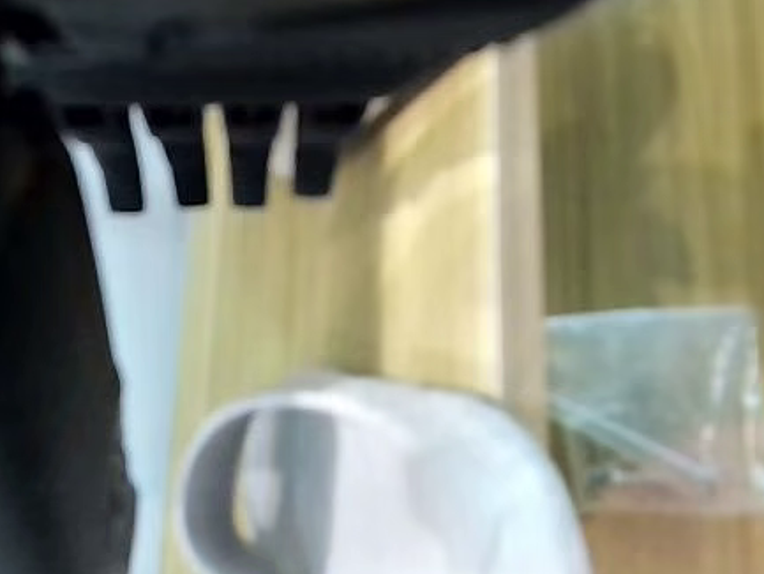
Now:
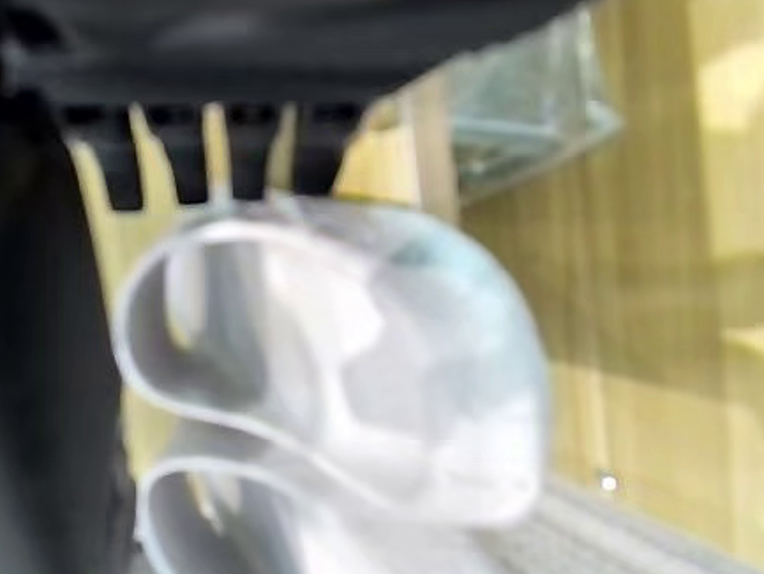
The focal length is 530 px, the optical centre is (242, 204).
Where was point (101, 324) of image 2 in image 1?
on the gripper
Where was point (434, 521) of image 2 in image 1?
out of view
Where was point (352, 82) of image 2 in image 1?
on the gripper
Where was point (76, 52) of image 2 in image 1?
on the gripper
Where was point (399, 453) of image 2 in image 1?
out of view
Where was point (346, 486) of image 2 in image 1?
out of view
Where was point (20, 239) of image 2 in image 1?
on the gripper
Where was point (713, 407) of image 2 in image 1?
out of view
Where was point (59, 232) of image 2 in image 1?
on the gripper
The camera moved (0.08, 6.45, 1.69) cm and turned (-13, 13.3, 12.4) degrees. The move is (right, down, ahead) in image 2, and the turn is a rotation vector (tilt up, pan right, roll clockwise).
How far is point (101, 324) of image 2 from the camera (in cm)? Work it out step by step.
Same point in image 1: it moves with the camera, so can't triangulate
Depth by eye ≈ 8.8 cm
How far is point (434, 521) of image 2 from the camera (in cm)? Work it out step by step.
Same point in image 1: out of view, so can't triangulate
Depth by eye ≈ 14.5 cm
